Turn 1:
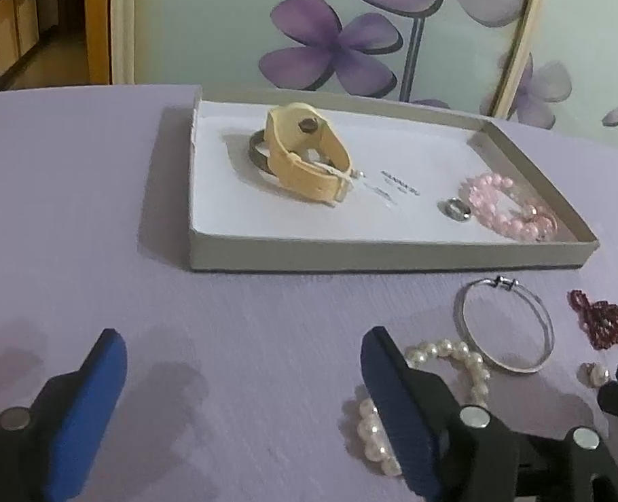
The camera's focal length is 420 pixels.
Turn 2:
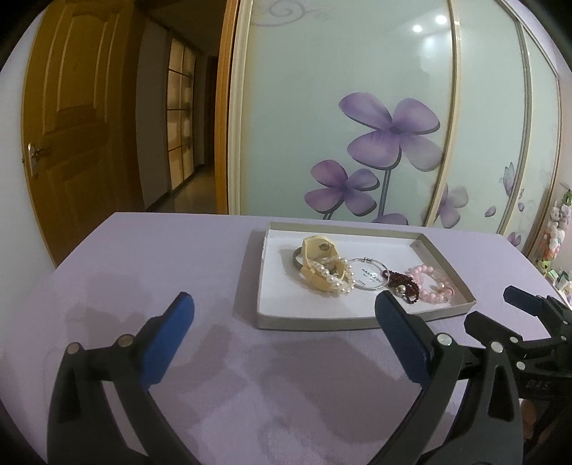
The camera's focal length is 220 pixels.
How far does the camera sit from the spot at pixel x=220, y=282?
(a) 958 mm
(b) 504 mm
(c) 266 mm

(c) 266 mm

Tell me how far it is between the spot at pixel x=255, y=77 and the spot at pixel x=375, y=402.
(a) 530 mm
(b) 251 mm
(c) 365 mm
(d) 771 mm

(d) 771 mm

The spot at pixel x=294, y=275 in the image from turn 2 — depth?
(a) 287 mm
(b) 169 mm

(a) 287 mm

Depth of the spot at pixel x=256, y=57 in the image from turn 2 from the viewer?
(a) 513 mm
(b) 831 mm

(a) 513 mm

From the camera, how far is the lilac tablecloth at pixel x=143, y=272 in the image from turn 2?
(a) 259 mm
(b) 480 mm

(a) 259 mm

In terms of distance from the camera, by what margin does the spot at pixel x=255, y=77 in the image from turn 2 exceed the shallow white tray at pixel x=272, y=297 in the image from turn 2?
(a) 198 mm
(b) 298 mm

(b) 298 mm

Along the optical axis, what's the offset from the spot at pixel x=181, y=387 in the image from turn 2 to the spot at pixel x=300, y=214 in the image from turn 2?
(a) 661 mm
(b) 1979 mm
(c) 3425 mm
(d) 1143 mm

(a) 661 mm

